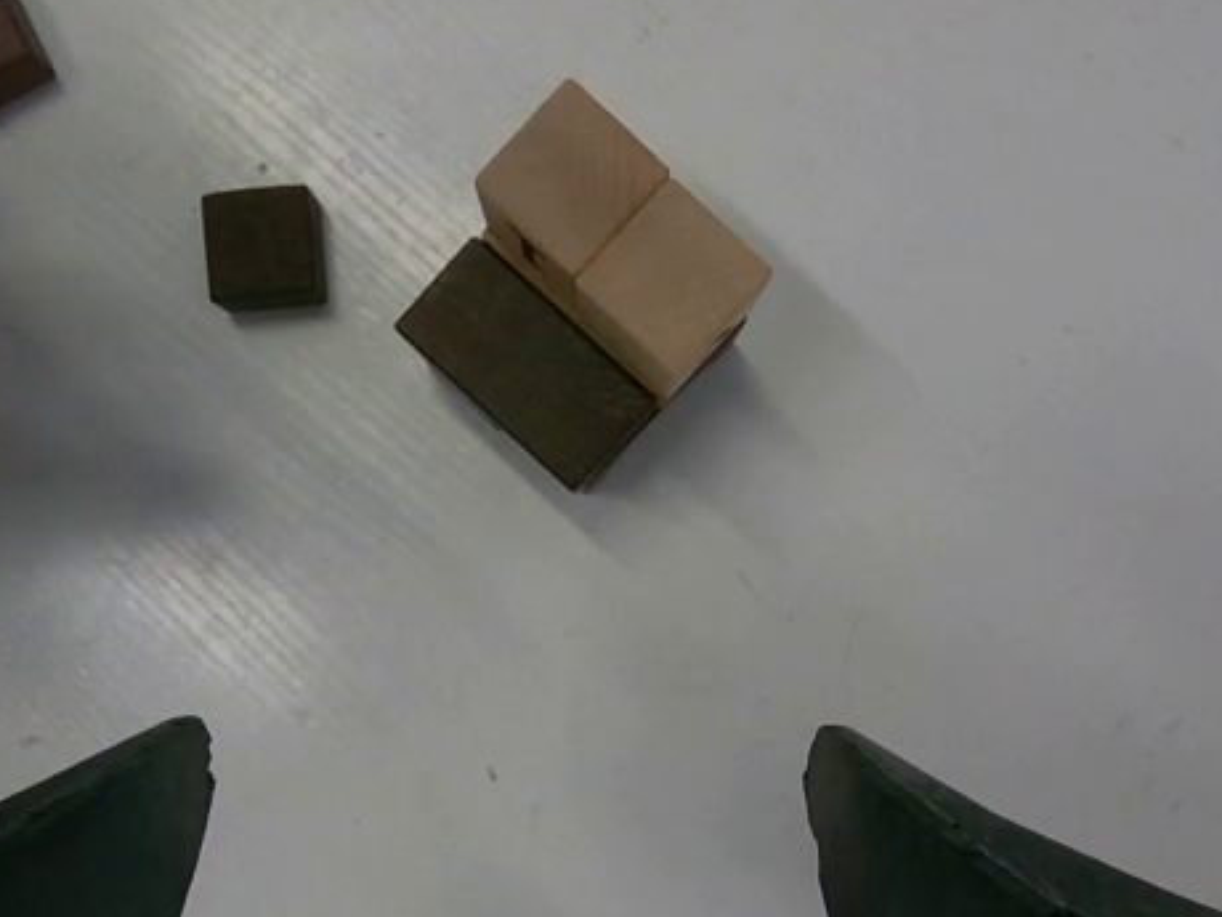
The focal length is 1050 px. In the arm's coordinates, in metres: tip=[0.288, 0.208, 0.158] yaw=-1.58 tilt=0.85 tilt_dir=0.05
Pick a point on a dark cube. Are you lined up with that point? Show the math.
Dark cube: at (261, 248)
Where the gripper would land if lowered vertically: (563, 666)
Gap right in the picture ≈ -0.082 m
Gap up in the picture ≈ 0.113 m
Picture right, in the arm's axes = (cos(yaw), sin(yaw)) = (cos(-1.58), sin(-1.58)) = (-0.009, -1.000)
Picture up, in the arm's axes = (-sin(yaw), cos(yaw)) = (1.000, -0.009)
Move = gap right · picture right + gap up · picture up = -0.082 · (-0.009, -1.000) + 0.113 · (1.000, -0.009) = (0.114, 0.081) m
Goal = tip + move = (0.288, 0.208) + (0.114, 0.081) = (0.402, 0.289) m
Length of the move = √(0.114² + 0.081²) = 0.140 m
Lined up (within 0.02 m)? 0.140 ≥ 0.02, so no
